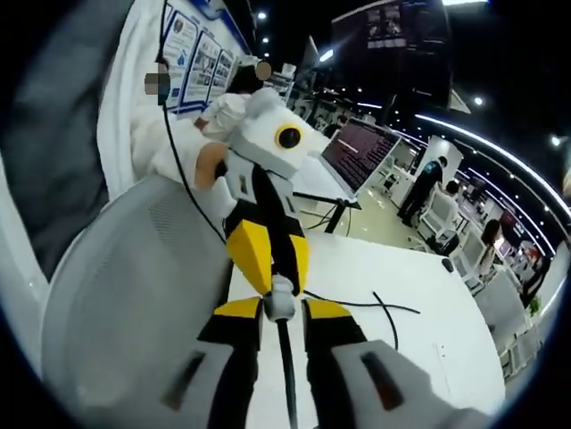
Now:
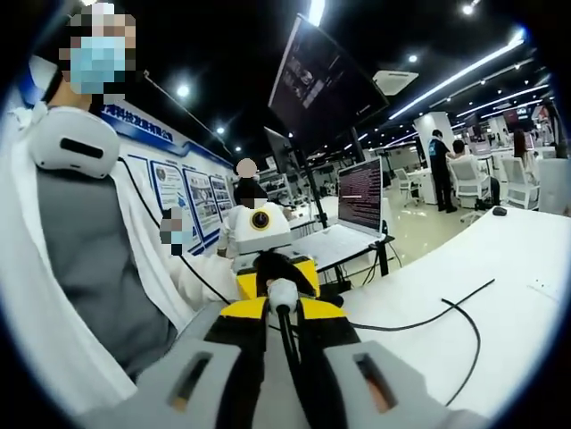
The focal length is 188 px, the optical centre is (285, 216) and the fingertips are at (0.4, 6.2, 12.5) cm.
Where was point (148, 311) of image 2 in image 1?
[86, 159]
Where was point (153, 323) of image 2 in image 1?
[84, 177]
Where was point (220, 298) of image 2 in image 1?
[181, 179]
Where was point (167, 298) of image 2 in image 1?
[115, 149]
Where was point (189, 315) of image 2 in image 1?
[130, 182]
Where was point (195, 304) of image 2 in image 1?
[139, 169]
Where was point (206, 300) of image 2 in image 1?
[152, 170]
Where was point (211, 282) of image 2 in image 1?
[180, 154]
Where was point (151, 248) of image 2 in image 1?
[129, 80]
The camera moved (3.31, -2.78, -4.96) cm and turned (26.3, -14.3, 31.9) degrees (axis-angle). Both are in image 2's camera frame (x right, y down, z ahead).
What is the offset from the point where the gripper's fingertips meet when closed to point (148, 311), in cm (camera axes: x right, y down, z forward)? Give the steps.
In image 1: (86, 159)
Lens distortion: too large to triangulate
Estimated depth ≈ 18.0 cm
Right of the camera ≈ -18.5 cm
Down from the camera ≈ 12.8 cm
From the fingertips = (right, down, depth) − fingertips = (-18.5, 12.8, 18.0) − (0.4, 6.2, 12.5) = (-18.9, 6.6, 5.5) cm
Would the fingertips close on that exact spot? no
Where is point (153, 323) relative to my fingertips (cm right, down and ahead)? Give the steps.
In image 1: (84, 177)
Lens distortion: too large to triangulate
Estimated depth ≈ 17.2 cm
Right of the camera ≈ -17.5 cm
Down from the camera ≈ 14.2 cm
From the fingertips = (right, down, depth) − fingertips = (-17.5, 14.2, 17.2) − (0.4, 6.2, 12.5) = (-17.9, 8.0, 4.7) cm
Would the fingertips close on that exact spot? no
